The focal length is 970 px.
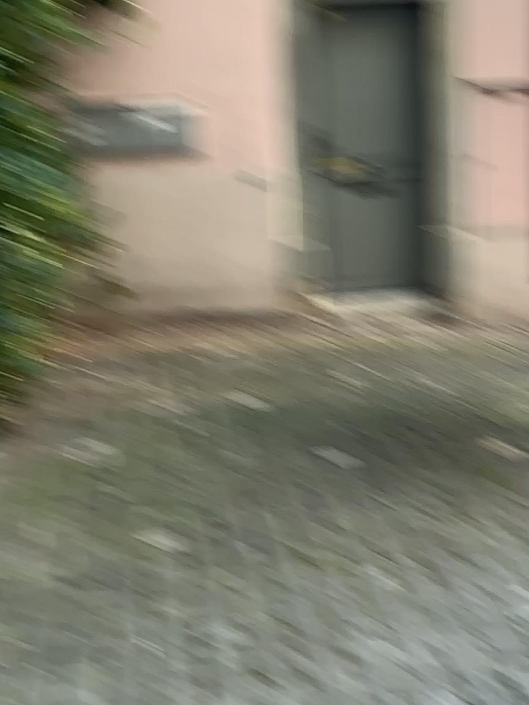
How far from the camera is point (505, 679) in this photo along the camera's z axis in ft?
7.23

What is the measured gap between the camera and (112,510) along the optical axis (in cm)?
315

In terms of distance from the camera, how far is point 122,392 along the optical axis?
4426 mm

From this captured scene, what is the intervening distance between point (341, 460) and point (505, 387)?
1.25m

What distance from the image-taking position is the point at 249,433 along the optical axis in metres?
3.87

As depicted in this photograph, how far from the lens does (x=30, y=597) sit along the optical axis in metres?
2.62

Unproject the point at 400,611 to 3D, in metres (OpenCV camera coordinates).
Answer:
(0.34, 0.65, 2.51)

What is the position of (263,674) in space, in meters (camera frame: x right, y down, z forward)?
(0.00, 0.71, 2.25)

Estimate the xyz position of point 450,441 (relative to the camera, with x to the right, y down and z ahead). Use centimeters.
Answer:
(72, 35, 377)

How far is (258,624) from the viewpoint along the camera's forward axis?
2.46 meters

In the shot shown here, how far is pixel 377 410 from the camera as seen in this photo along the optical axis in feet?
13.7

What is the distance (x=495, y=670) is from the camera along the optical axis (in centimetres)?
224

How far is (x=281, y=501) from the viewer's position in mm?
3214
